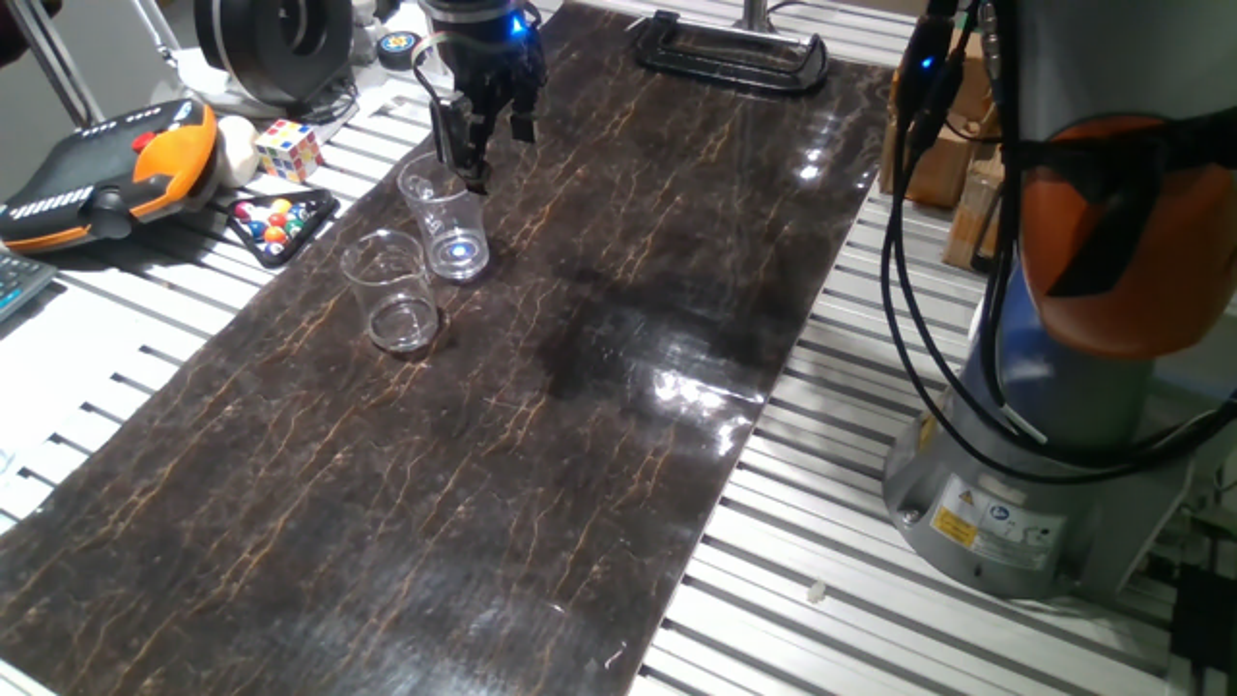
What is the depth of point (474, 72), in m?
0.73
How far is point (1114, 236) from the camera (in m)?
0.47
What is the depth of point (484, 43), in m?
0.71
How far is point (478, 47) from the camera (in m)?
0.71
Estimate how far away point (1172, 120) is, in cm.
44.8
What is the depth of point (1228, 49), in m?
0.43
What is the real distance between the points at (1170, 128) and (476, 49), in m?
0.49
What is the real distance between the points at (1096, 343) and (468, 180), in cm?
51.7
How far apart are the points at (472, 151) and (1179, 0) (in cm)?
52.2
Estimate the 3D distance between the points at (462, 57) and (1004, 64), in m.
0.41
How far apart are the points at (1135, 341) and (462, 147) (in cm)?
51.7
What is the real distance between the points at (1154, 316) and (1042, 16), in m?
0.17
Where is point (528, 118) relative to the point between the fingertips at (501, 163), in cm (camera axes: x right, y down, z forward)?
2.5, -4.3, 0.5
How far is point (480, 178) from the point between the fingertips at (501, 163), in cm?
5.2
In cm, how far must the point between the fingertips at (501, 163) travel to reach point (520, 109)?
5.4
